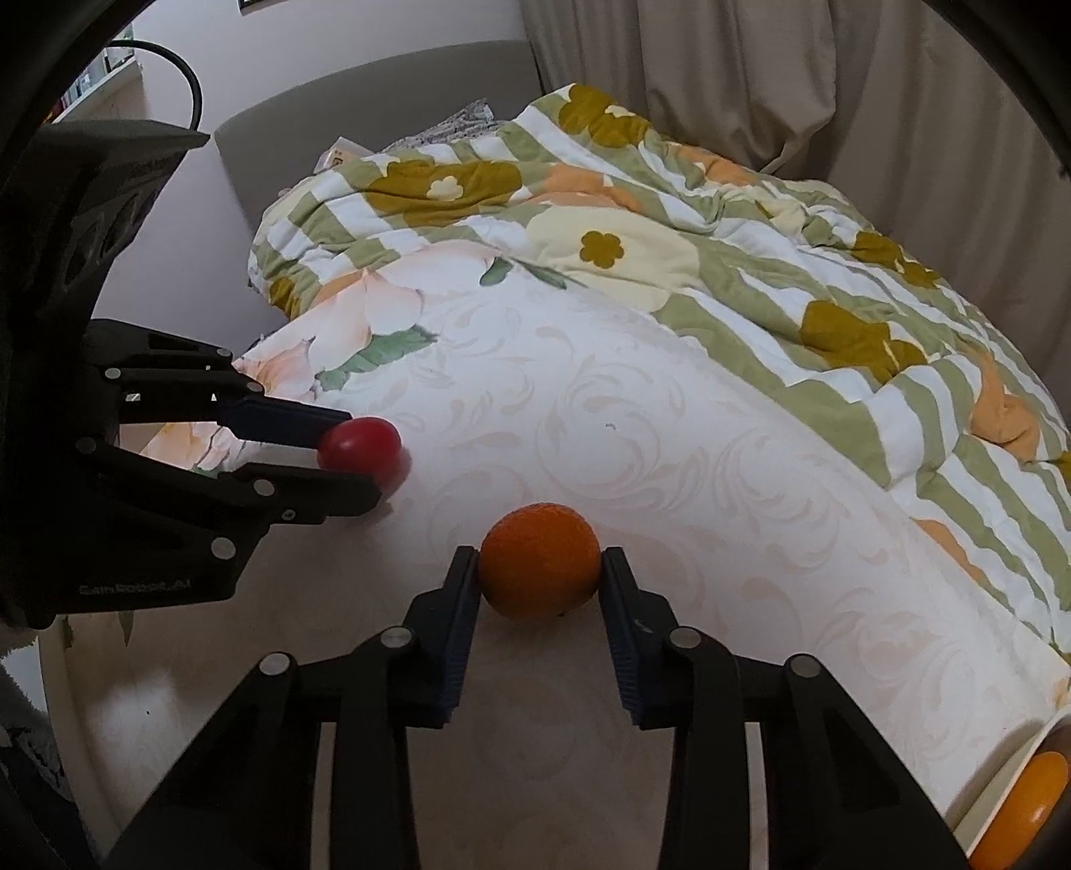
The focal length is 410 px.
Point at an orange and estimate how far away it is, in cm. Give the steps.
Location: (541, 557)
Edges: (530, 505), (548, 616)
Span in pixels = √((548 - 530)² + (616 - 505)²) = 112 px
Actual span ≈ 3.1 cm
Distance from the camera = focal length · actual span / span in pixels = 410 · 3.1 / 112 = 11.3 cm
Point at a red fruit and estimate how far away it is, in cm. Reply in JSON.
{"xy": [366, 445], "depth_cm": 14.4}
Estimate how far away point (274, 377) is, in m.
0.21
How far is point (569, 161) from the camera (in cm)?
70.8
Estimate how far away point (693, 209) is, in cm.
61.0
